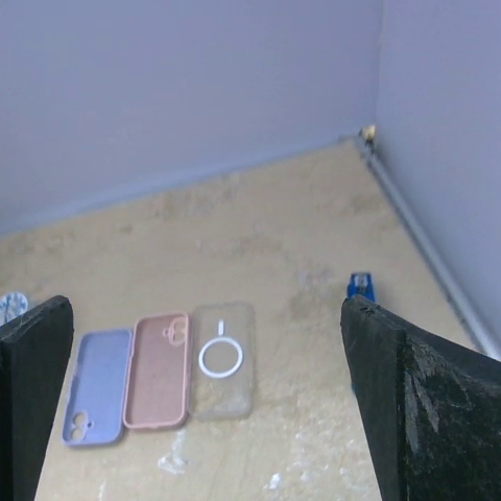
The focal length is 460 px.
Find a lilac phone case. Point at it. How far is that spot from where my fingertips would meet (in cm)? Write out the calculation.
Where the fingertips would meet: pixel (207, 304), depth ≈ 15.0 cm
Lilac phone case: pixel (94, 411), depth ≈ 54.6 cm
Forward = object depth − fingertip depth = 54.6 − 15.0 = 39.6 cm
Right of the fingertips ≈ -14.1 cm
Down from the fingertips ≈ 17.0 cm
Total distance = √(forward² + right² + down²) = √(39.6² + (-14.1)² + 17.0²) = 45.3 cm
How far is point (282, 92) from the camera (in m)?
0.711
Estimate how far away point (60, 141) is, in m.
0.726
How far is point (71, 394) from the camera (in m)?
0.567
